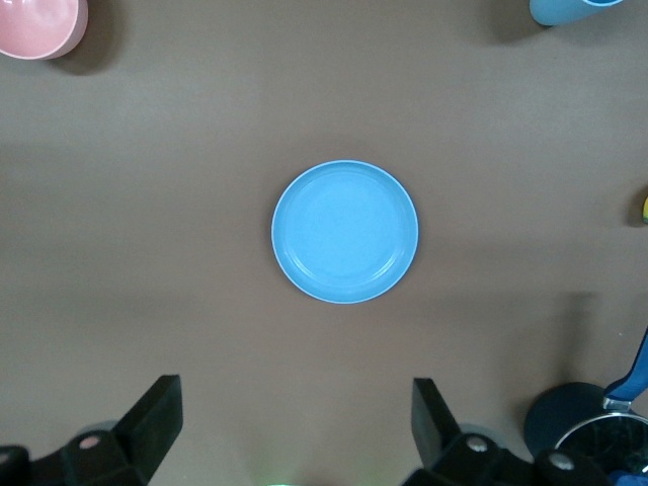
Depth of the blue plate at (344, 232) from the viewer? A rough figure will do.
Roughly 55 cm
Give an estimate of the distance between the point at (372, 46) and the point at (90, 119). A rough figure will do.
Roughly 39 cm
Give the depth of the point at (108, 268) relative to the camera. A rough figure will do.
Roughly 57 cm
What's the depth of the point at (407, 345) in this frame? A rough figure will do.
Roughly 59 cm
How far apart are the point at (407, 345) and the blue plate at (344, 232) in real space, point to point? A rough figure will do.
Roughly 20 cm
